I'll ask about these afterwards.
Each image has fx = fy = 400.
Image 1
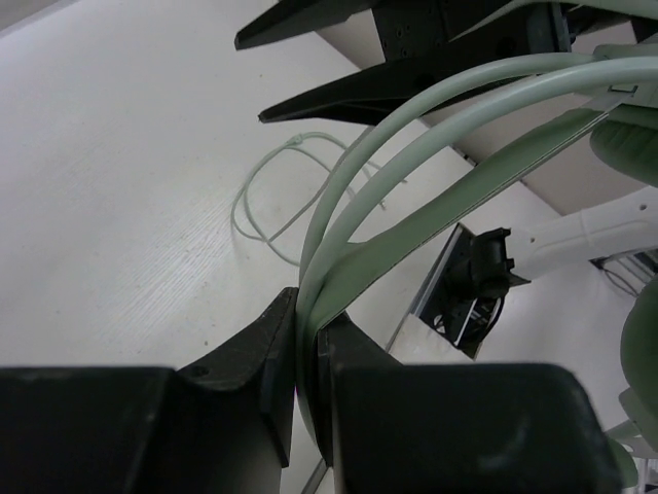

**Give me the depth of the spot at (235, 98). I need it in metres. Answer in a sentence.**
By my estimate, the spot at (235, 98) is 0.649 m from the camera.

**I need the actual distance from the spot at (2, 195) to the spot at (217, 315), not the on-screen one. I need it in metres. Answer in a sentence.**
The straight-line distance between the spot at (2, 195) and the spot at (217, 315) is 0.297 m.

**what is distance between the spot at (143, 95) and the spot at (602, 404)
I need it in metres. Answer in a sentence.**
As the crow flies, the spot at (143, 95) to the spot at (602, 404) is 0.910 m.

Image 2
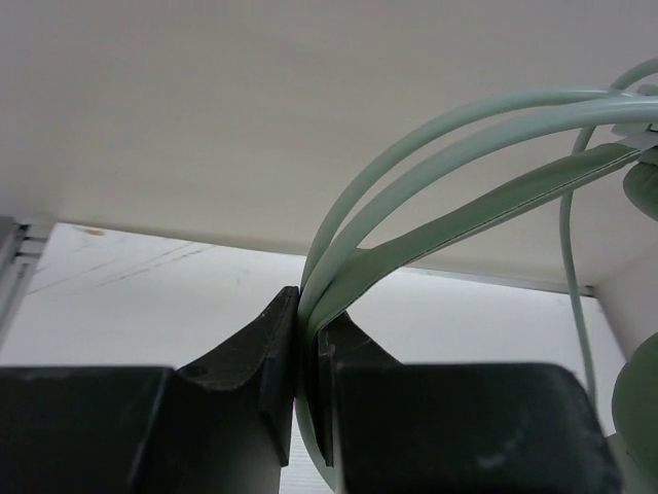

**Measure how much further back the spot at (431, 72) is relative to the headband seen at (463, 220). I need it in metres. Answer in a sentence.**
In this image, the spot at (431, 72) is behind the headband seen at (463, 220) by roughly 0.351 m.

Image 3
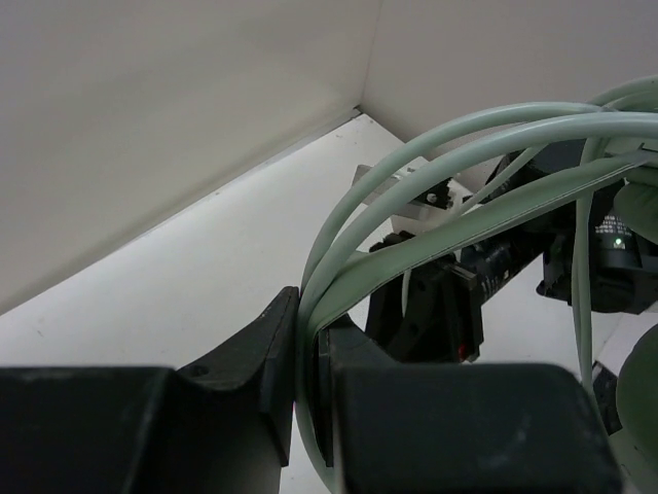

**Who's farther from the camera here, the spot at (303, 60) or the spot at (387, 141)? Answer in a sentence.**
Of the spot at (303, 60) and the spot at (387, 141), the one sitting further away is the spot at (387, 141).

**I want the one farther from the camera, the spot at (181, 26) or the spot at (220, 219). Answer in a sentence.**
Between the spot at (181, 26) and the spot at (220, 219), the more distant from the lens is the spot at (220, 219).

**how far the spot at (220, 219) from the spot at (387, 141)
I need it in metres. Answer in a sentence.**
The actual distance between the spot at (220, 219) and the spot at (387, 141) is close to 0.430 m.

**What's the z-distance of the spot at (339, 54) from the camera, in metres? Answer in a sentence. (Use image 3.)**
Measured from the camera, the spot at (339, 54) is 0.822 m away.

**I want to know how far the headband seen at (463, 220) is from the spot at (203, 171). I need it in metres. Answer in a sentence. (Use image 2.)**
Going straight from the headband seen at (463, 220) to the spot at (203, 171) covers 0.520 m.

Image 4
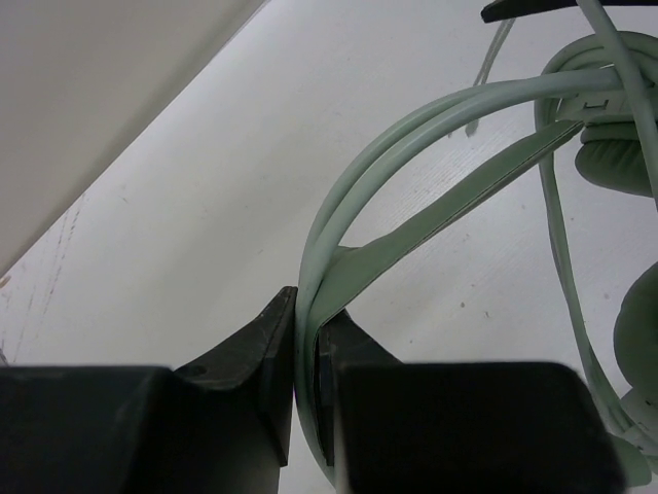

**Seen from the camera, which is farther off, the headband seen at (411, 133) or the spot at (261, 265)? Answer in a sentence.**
Between the headband seen at (411, 133) and the spot at (261, 265), the greater distance from the camera belongs to the spot at (261, 265).

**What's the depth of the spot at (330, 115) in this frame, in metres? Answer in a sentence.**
By my estimate, the spot at (330, 115) is 0.529 m from the camera.

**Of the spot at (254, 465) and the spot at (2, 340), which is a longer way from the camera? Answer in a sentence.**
Measured from the camera, the farther of the spot at (254, 465) and the spot at (2, 340) is the spot at (2, 340).

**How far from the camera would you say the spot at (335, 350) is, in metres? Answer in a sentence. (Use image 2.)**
The image puts the spot at (335, 350) at a depth of 0.087 m.

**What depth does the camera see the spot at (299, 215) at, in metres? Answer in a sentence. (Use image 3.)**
The estimated depth of the spot at (299, 215) from the camera is 0.793 m.

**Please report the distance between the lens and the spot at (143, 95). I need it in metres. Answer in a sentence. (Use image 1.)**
The range from the camera to the spot at (143, 95) is 0.594 m.

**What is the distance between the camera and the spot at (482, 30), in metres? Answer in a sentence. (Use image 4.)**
The range from the camera to the spot at (482, 30) is 0.500 m.

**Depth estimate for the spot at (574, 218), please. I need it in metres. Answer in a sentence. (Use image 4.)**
The distance from the camera to the spot at (574, 218) is 0.440 m.

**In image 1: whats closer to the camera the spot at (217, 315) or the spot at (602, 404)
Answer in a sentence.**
Comparing how far the spot at (217, 315) and the spot at (602, 404) are from the camera, the nearer is the spot at (217, 315).

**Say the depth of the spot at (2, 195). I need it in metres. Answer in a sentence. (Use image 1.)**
The camera sees the spot at (2, 195) at a depth of 0.484 m.

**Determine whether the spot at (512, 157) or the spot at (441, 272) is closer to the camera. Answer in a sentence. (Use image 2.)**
Between the spot at (512, 157) and the spot at (441, 272), the one that comes first in depth is the spot at (512, 157).

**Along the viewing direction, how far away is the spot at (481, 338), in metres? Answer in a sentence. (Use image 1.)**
The spot at (481, 338) is at a depth of 0.652 m.

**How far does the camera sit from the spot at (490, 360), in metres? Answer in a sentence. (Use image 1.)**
The distance between the lens and the spot at (490, 360) is 0.644 m.

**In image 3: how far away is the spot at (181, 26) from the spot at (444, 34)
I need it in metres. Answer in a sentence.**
distance from the spot at (444, 34) to the spot at (181, 26) is roughly 0.490 m

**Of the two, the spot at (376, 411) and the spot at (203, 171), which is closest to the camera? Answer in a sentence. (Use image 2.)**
Looking at the spot at (376, 411) and the spot at (203, 171), what sits nearer the lens is the spot at (376, 411).

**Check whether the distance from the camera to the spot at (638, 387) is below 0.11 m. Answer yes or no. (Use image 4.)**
no

